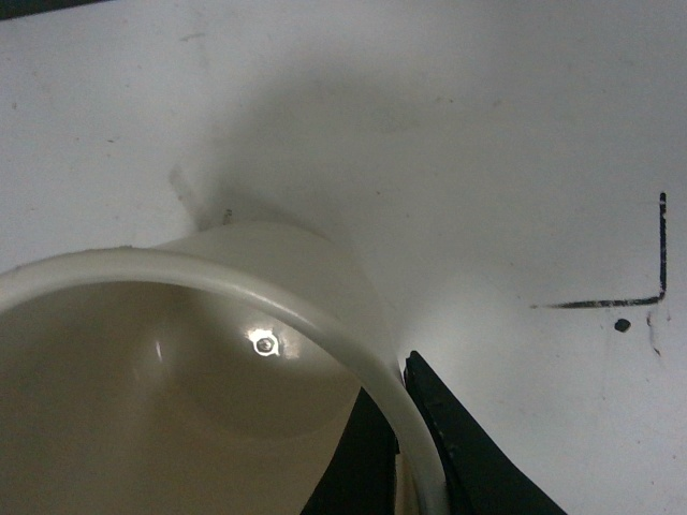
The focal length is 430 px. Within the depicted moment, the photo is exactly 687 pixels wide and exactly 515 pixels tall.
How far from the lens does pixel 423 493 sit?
0.227 feet

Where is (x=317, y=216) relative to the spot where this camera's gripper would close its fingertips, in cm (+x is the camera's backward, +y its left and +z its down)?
(-5.6, 1.8, -3.9)

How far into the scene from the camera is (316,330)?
0.062 meters

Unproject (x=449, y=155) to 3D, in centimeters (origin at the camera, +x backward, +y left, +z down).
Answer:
(-14.9, -3.7, -3.8)

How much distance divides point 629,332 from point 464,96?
0.099 m

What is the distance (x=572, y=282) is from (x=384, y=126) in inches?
3.35

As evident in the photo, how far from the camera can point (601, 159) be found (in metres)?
0.142

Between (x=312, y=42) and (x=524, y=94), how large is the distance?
0.076 meters

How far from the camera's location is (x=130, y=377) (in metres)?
0.134

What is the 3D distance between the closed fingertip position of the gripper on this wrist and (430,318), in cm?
5.9

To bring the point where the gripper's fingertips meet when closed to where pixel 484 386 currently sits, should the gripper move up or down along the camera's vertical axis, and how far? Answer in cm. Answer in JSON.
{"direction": "down", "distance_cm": 2.3}

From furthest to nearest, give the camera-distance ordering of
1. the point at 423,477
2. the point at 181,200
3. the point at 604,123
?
the point at 181,200, the point at 604,123, the point at 423,477

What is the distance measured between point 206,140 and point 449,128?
0.089 metres

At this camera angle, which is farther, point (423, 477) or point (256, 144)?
point (256, 144)

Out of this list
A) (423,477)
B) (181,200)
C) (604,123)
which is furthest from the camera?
(181,200)

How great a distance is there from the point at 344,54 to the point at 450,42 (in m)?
0.037

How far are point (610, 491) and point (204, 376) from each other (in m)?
0.150

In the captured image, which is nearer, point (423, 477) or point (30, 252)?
point (423, 477)

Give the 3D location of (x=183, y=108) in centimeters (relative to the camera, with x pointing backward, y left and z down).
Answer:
(-16.0, 6.0, -5.8)

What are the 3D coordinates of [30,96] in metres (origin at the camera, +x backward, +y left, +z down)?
(-0.168, 0.124, -0.066)

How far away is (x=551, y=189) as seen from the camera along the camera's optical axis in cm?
14.5

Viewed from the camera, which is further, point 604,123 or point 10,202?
point 10,202

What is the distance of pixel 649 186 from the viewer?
14.1 centimetres

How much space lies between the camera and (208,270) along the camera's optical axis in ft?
0.201

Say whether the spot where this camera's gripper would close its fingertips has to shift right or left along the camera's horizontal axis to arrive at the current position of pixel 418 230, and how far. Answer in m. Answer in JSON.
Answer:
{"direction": "right", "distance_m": 0.019}

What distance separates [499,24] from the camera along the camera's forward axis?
0.472ft

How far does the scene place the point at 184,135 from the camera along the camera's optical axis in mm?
161
